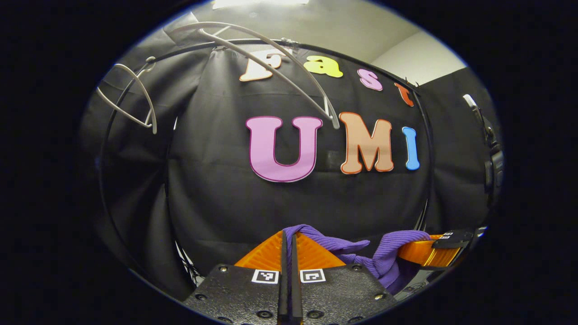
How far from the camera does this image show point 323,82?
0.580 m

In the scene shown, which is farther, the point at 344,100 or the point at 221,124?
the point at 344,100

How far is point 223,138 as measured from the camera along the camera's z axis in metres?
0.501

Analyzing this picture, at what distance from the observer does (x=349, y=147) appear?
20.82 inches

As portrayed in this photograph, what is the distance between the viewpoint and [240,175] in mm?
492

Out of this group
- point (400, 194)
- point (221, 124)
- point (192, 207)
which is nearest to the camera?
point (192, 207)

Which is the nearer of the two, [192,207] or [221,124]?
[192,207]

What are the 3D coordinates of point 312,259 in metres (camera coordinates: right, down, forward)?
(0.018, 0.082, 0.087)

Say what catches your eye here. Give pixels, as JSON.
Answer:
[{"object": "curved black rail", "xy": [344, 57]}, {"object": "purple ribbed garment", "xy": [389, 253]}]

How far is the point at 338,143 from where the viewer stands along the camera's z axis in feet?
1.750

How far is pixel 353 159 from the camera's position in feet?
1.736

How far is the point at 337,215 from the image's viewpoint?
52.3cm

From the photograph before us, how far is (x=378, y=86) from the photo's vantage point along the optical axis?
0.638m

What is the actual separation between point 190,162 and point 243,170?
21.4cm

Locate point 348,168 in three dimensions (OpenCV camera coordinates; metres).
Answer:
(0.232, 0.016, 0.527)

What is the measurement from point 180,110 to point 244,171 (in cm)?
41.7

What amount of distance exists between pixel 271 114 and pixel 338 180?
15.58 inches

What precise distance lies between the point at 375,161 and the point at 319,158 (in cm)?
26.1
